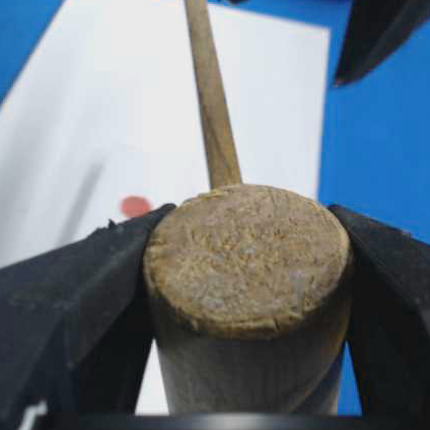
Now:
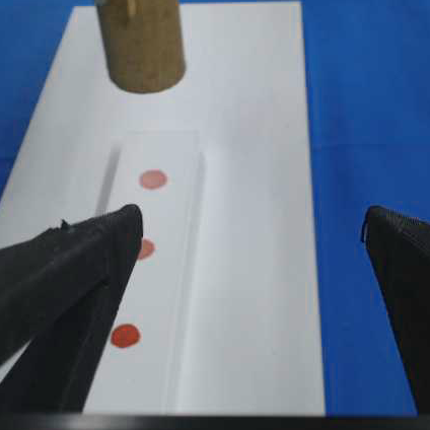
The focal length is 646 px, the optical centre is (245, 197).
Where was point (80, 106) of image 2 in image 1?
[66, 97]
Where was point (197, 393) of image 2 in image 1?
out of view
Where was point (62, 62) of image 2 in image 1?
[56, 39]
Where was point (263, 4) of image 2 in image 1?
[289, 25]
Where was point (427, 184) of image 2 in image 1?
out of view
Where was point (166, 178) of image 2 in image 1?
hidden
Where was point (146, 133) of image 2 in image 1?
[136, 149]
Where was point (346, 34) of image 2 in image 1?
[372, 81]
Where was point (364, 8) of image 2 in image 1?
[396, 56]
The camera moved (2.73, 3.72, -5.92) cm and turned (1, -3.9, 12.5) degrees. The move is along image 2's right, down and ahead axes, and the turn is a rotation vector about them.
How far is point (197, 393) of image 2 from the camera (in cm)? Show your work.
Match in image 1: out of view, so can't triangulate
Estimated depth ≈ 36.3 cm
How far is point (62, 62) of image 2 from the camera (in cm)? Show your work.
Match in image 1: (56, 39)
Lens distortion: small
Without the rotation = (56, 39) rotated by (-1, 3.9, -12.5) degrees = (76, 93)
Parallax in y = 93 − 62 = 31 px
Pixels from centre = 93 − 197 = -104 px
Depth = (focal length × move down − pixels from centre × move ahead) ÷ parallax = (646 × 3.72 − (-104) × (-5.92)) ÷ 31 = (2403.12 − 615.68) ÷ 31 = 1787.44 ÷ 31 = 57.7 cm
